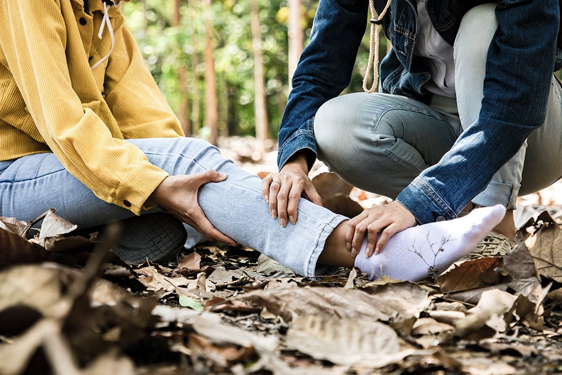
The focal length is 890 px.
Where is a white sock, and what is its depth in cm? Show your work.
Pixel: (429, 246)
Edge pixels: (361, 271), (504, 213)
Span in the image = sqrt((504 - 361)^2 + (271 - 213)^2) = 154 px
Actual span ≈ 21.3 cm
Depth = focal length * actual span / span in the image = 890 * 21.3 / 154 = 123.1 cm
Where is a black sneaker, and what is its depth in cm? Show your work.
Pixel: (150, 238)
Edge pixels: (112, 249), (186, 231)
Span in the image = sqrt((186 - 112)^2 + (249 - 231)^2) = 76 px
Actual span ≈ 12.4 cm
Depth = focal length * actual span / span in the image = 890 * 12.4 / 76 = 145.2 cm
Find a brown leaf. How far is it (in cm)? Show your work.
Pixel: (343, 302)
Edge pixels: (238, 298), (429, 302)
Span in the image = sqrt((429 - 238)^2 + (302 - 298)^2) = 191 px
Actual span ≈ 23.0 cm
Depth = focal length * actual span / span in the image = 890 * 23.0 / 191 = 107.2 cm
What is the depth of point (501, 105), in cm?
125.7
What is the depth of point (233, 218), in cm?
131.0
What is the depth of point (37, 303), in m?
0.848
